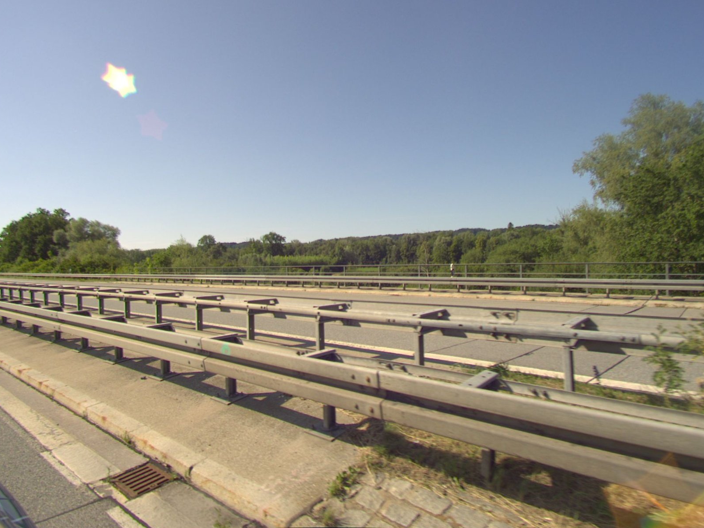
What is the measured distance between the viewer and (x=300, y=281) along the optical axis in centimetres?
2382

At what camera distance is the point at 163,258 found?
1998 inches

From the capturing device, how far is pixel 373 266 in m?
21.9

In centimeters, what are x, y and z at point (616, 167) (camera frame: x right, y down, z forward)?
(1915, -679, 3285)

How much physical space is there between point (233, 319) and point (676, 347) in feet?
27.5

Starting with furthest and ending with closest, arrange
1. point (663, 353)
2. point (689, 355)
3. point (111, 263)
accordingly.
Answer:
1. point (111, 263)
2. point (663, 353)
3. point (689, 355)

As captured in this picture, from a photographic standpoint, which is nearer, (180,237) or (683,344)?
(683,344)

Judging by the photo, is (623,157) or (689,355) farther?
(623,157)

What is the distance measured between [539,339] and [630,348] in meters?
0.67

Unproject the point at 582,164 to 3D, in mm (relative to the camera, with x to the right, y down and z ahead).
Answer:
(18568, -7860, 36422)

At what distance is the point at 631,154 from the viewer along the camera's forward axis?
107 feet

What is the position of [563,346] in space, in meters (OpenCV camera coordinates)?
(1.61, 0.61, 3.43)

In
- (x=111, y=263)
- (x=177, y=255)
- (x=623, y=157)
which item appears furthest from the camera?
(x=111, y=263)

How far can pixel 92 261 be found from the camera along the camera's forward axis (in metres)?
67.4

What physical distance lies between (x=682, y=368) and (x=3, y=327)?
1238cm

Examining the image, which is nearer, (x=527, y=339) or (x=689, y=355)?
(x=689, y=355)

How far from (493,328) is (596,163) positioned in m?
37.9

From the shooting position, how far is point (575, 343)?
3736 millimetres

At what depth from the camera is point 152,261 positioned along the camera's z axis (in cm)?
5166

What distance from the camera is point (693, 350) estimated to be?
3262mm

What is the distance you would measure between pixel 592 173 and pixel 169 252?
4331 cm

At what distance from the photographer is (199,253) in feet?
168

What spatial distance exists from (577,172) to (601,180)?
14.6 feet
